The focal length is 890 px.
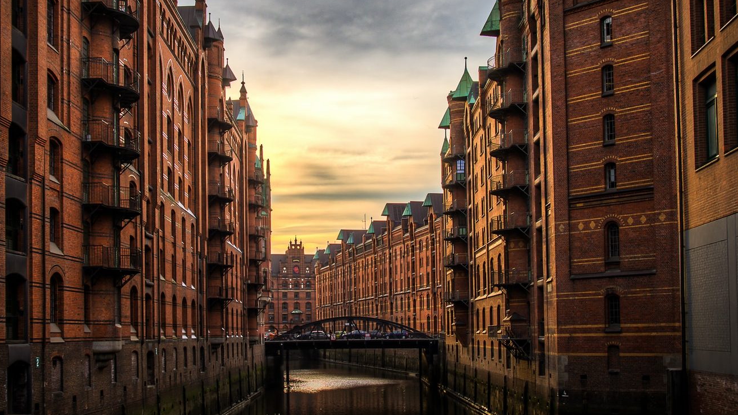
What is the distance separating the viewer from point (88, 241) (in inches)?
1112

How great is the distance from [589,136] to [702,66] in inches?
437

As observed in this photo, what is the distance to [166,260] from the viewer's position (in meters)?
39.0

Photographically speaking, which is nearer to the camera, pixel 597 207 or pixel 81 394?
pixel 81 394

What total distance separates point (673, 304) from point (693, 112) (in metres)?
10.3

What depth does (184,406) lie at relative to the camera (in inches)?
1535

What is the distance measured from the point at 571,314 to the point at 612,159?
19.4 feet

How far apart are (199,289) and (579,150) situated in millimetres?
22505

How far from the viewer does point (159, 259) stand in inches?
1474

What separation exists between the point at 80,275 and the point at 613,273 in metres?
18.5

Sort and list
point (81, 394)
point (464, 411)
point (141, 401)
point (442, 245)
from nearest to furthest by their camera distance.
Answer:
1. point (81, 394)
2. point (141, 401)
3. point (464, 411)
4. point (442, 245)

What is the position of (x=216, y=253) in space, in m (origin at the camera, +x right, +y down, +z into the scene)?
(-8.82, 2.64, 51.10)

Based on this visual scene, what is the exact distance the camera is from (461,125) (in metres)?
64.5

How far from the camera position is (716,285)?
22.1 meters

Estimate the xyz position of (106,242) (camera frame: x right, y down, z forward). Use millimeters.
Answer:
(-8520, 1149, 28604)

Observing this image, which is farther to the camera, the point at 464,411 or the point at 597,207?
the point at 464,411

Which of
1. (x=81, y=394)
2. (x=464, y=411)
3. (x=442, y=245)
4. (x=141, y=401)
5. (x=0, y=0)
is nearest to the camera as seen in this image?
(x=0, y=0)

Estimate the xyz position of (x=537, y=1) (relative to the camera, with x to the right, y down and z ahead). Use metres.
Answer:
(6.93, -8.44, 36.63)

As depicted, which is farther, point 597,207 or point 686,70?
point 597,207

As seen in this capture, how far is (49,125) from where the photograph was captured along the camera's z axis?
80.8 feet

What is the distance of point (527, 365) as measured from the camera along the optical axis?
39.2 meters

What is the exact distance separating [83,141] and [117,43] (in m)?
4.37

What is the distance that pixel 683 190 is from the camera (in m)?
24.2
